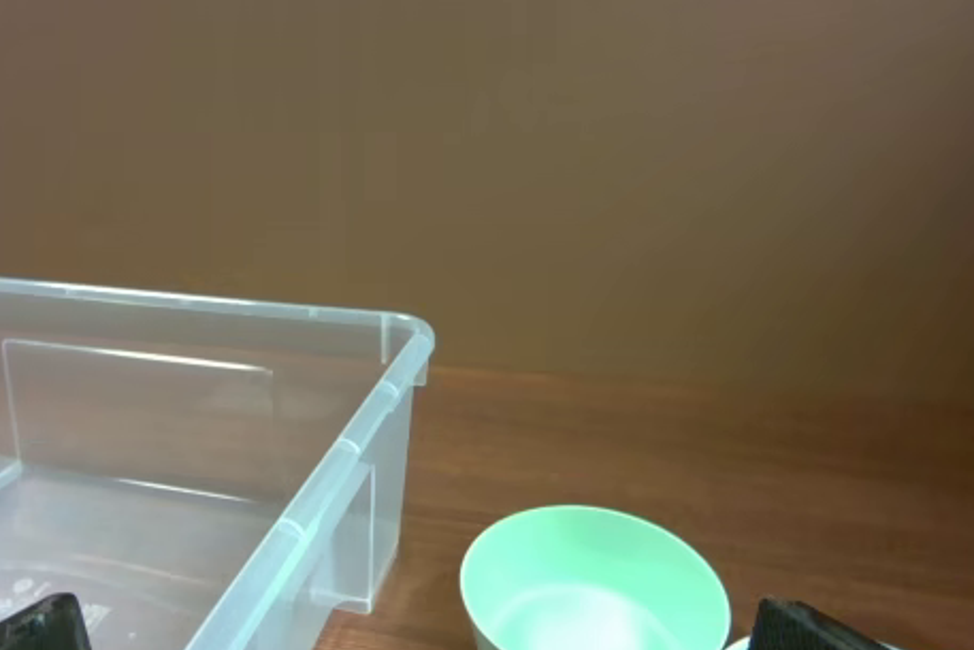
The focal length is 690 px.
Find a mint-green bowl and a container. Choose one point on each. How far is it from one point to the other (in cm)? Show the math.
Mint-green bowl: at (593, 593), depth ≈ 36.3 cm
Container: at (124, 446), depth ≈ 44.8 cm
Difference across the image ≈ 29.4 cm
Depth difference = 44.8 - 36.3 = 8.5 cm
Distance = √(difference across the image² + depth difference²) = √(29.4² + 8.5²) = 30.6 cm
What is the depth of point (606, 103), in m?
0.53
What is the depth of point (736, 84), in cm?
51.3
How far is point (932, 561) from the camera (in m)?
0.40
